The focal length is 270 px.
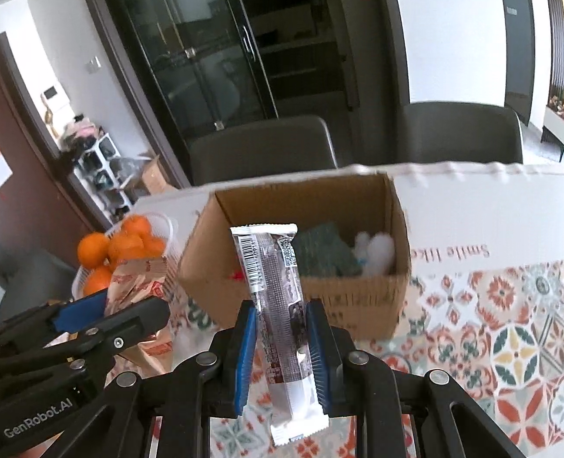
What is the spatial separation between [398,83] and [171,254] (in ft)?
4.122

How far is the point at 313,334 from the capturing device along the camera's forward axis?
0.091m

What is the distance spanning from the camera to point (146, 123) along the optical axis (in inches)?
57.19

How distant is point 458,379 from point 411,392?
0.921 feet

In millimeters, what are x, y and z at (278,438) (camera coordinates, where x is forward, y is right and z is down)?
(107, -2, 108)

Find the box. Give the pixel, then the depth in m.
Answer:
(363, 300), 0.229 m

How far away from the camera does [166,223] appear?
49.9 cm

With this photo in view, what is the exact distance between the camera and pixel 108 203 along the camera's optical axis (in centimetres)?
173.4

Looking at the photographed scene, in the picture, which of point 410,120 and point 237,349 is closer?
point 237,349

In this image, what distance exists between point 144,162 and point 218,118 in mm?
571

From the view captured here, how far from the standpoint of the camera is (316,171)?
1.976 feet

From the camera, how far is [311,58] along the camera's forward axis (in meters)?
2.618

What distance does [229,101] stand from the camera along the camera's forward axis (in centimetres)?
142.0

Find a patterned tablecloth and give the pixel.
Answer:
[537, 330]

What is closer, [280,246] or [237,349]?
[237,349]

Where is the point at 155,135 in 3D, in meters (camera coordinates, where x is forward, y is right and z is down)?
(1.527, -0.819, -0.613)

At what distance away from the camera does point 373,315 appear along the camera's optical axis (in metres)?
0.249

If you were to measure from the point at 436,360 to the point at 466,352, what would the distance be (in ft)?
0.143

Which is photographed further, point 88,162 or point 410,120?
point 88,162

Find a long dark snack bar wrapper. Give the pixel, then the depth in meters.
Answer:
(276, 300), 0.113 meters
